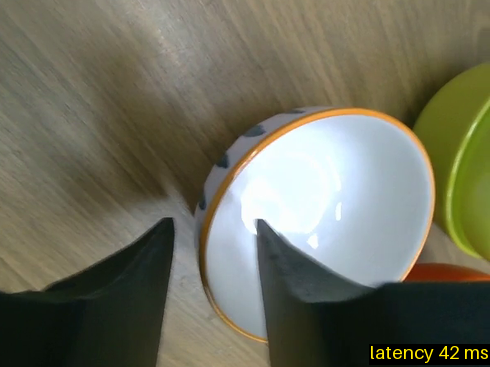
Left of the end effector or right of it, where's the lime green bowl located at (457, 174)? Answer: Right.
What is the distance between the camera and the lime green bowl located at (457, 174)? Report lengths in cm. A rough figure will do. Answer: 14 centimeters.
